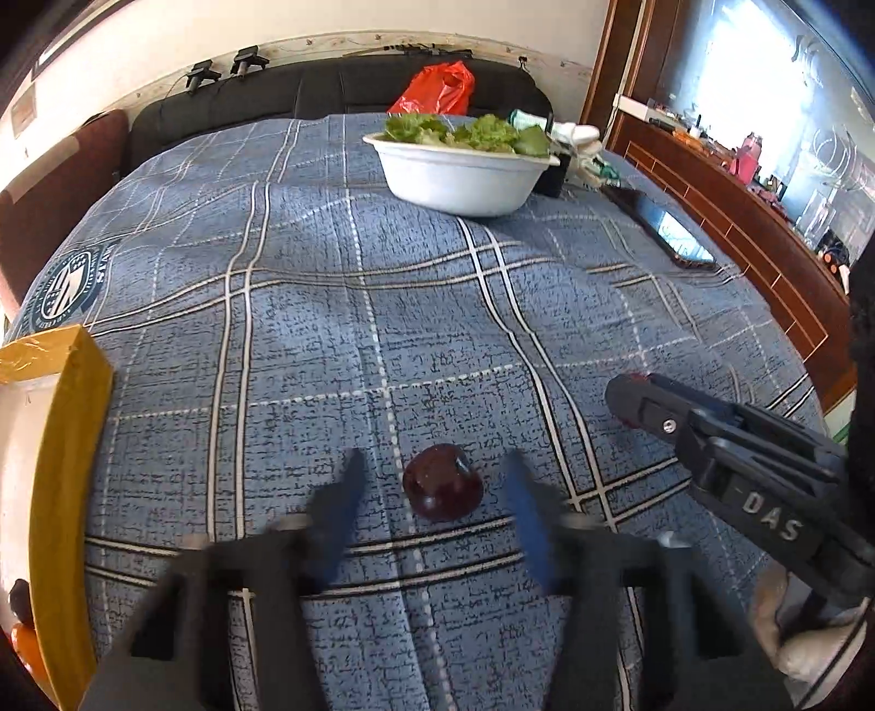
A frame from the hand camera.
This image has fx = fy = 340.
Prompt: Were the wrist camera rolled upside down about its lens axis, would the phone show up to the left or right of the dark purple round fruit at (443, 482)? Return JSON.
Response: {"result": "left"}

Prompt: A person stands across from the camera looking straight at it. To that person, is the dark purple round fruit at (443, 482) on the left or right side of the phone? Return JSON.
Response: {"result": "right"}

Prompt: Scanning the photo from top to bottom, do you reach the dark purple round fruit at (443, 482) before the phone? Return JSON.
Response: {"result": "no"}

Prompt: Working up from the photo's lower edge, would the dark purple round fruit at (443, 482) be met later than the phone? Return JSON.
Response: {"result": "no"}

